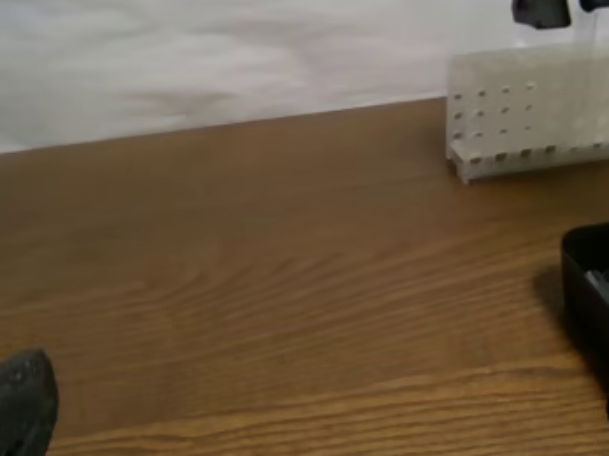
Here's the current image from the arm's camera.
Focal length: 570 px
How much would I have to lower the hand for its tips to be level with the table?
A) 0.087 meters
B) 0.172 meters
B)
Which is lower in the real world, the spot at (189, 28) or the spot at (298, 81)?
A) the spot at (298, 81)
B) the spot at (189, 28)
A)
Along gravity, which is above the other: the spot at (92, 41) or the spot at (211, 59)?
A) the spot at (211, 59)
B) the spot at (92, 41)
B)
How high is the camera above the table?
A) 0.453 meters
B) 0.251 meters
B)
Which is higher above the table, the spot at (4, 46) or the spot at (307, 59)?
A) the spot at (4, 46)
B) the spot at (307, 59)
A)
